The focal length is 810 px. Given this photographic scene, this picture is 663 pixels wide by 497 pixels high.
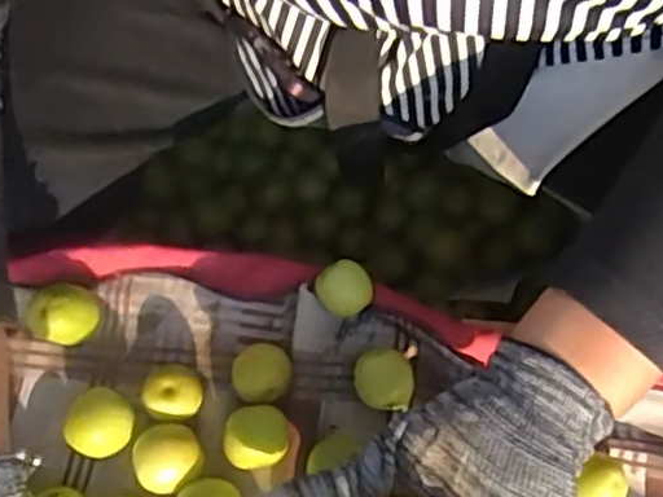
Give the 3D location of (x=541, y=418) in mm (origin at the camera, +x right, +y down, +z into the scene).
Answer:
(88, 71, 340)

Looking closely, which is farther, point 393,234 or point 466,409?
point 393,234

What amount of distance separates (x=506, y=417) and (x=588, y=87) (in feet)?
0.659

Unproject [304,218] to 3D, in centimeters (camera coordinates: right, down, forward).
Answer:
(-2.1, -2.4, 64.8)

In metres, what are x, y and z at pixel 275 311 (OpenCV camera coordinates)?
(-0.032, 0.035, 0.453)

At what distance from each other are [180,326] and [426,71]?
0.205 metres

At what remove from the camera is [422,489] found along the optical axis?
1.132ft

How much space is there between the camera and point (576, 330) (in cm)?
34.4

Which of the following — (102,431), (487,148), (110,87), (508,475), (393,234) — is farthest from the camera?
(393,234)

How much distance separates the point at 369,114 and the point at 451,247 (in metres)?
0.196

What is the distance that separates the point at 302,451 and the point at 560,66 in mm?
253

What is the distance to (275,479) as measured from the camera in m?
0.422

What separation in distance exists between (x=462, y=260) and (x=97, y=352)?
29.7 centimetres

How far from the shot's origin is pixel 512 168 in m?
0.505

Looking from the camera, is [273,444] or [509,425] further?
[273,444]

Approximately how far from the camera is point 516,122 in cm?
48.7

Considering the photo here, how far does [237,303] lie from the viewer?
453 millimetres

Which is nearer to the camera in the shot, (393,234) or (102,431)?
(102,431)

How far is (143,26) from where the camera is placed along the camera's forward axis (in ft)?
1.508

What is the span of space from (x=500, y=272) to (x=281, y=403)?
10.02 inches

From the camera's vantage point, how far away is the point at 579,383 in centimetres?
34.1

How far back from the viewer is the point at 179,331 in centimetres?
44.9

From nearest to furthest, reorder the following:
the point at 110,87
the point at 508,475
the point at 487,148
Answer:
the point at 508,475 < the point at 110,87 < the point at 487,148
